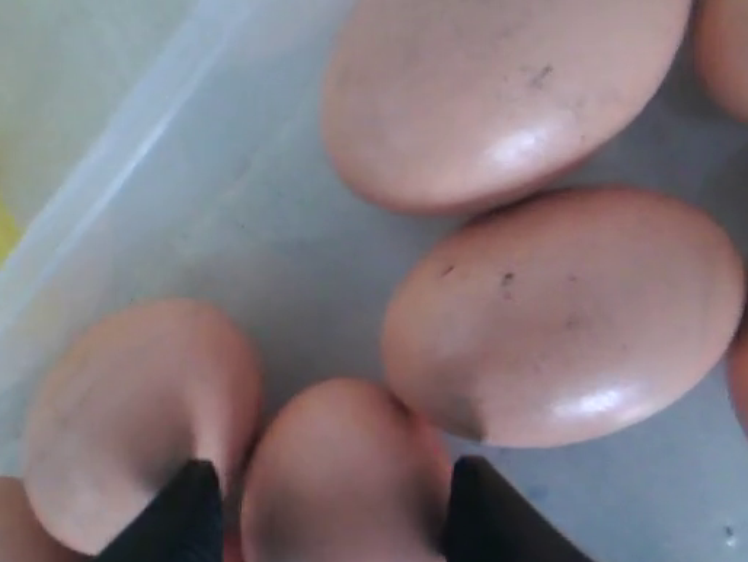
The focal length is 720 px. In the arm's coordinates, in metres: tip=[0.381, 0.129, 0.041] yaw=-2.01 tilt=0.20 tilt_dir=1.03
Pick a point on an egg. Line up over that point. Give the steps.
Egg: pixel (565, 316)
Where the gripper would land: (335, 510)
Gap right in the image ≈ 0.034 m
Gap up in the image ≈ 0.037 m
Image right, in the arm's axes = (cos(yaw), sin(yaw)) = (cos(-2.01), sin(-2.01)) = (-0.425, -0.905)
Image up, in the arm's axes = (-sin(yaw), cos(yaw)) = (0.905, -0.425)
Move = gap right · image right + gap up · image up = 0.034 · (-0.425, -0.905) + 0.037 · (0.905, -0.425) = (0.019, -0.046) m
Goal = tip + move = (0.381, 0.129) + (0.019, -0.046) = (0.400, 0.083) m
Length of the move = √(0.019² + (-0.046)²) = 0.050 m
Lined up before moving (within 0.02 m)? 0.050 ≥ 0.02, so no
